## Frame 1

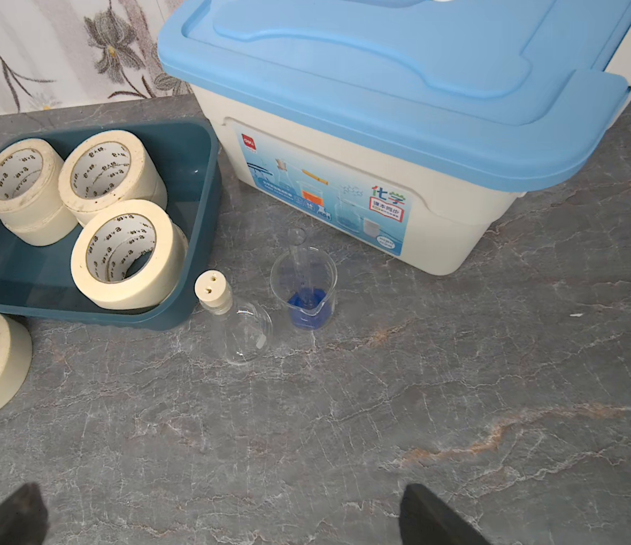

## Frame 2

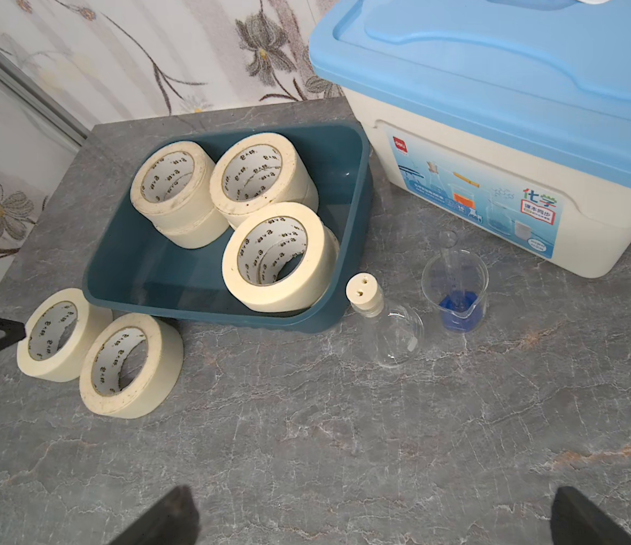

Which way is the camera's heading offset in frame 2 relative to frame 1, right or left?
left
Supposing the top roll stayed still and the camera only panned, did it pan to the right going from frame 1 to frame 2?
no
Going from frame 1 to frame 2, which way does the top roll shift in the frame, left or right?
right
